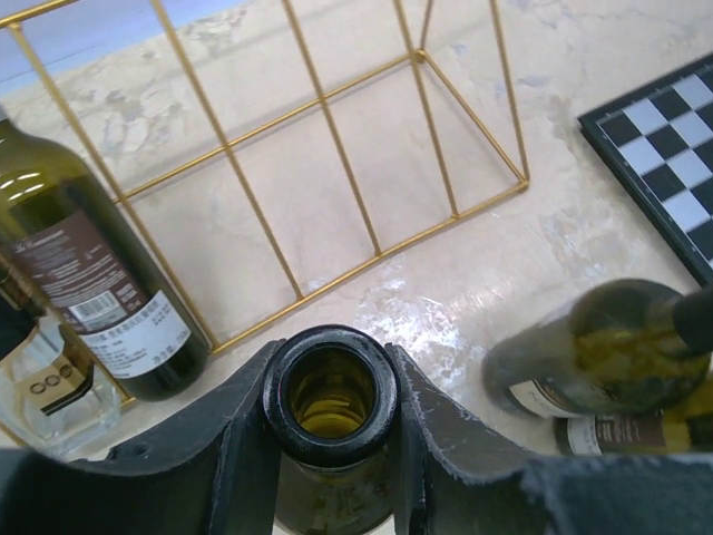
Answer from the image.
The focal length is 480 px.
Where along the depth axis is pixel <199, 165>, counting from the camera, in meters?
0.50 m
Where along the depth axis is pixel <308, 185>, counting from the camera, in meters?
0.49 m
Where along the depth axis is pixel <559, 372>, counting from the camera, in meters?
0.28 m
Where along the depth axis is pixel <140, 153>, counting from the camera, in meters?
0.50 m
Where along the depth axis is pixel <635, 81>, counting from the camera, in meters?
0.55 m
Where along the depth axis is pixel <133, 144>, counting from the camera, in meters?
0.50 m
